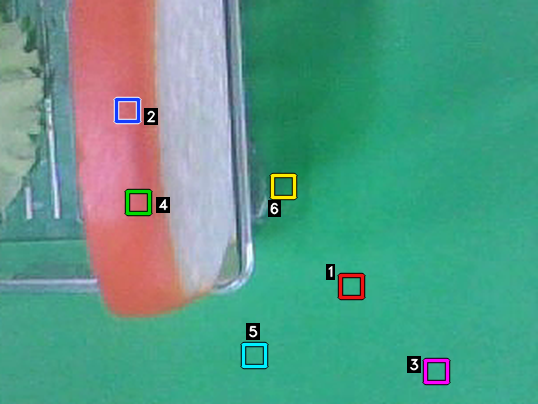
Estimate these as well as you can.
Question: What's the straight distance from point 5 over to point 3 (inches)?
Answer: 2.3 in.

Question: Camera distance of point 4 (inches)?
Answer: 8.4 in.

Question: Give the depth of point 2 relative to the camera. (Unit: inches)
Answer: 8.3 in.

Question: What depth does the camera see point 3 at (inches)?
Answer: 13.4 in.

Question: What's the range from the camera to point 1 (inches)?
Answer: 13.4 in.

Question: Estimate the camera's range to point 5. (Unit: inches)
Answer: 13.7 in.

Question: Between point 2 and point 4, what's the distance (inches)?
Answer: 0.7 in.

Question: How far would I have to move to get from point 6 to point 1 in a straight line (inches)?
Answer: 1.5 in.

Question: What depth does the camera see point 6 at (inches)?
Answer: 13.5 in.

